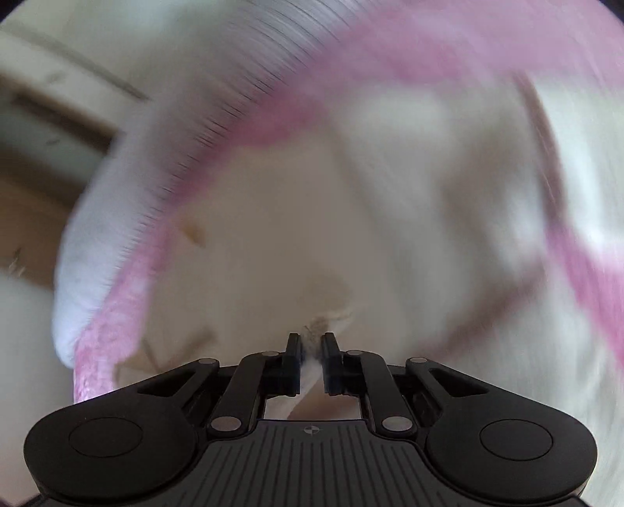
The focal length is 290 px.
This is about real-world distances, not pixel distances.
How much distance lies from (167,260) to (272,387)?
13.10 inches

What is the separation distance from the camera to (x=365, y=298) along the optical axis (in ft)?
0.611

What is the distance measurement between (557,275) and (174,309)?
0.364m

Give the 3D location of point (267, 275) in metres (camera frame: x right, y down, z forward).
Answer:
(-0.038, 0.001, 0.247)

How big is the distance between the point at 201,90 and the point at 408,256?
1.225 feet

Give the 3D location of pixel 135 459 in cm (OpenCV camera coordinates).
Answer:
(-3.5, 3.6, 4.1)

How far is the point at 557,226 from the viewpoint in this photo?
4.99 inches

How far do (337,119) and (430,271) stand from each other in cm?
18.0

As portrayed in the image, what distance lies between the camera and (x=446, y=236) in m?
0.168

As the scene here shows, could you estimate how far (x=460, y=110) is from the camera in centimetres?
18.4

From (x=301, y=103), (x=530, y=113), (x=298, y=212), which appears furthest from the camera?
(x=301, y=103)

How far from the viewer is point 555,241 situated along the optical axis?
12.6cm

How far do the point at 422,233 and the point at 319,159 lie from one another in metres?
0.127

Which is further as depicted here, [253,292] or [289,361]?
[253,292]

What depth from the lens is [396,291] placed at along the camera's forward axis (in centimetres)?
17.5

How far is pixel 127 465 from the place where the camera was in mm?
39

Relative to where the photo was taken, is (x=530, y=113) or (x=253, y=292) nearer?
(x=530, y=113)

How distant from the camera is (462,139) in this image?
0.585ft

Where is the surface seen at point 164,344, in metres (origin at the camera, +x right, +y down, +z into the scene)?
(-0.179, 0.086, 0.316)

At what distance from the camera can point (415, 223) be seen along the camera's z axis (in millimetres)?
183

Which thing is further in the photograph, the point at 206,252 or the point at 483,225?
the point at 206,252

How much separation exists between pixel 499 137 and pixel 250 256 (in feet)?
0.768

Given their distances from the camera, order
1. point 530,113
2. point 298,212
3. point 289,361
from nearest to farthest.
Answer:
1. point 289,361
2. point 530,113
3. point 298,212
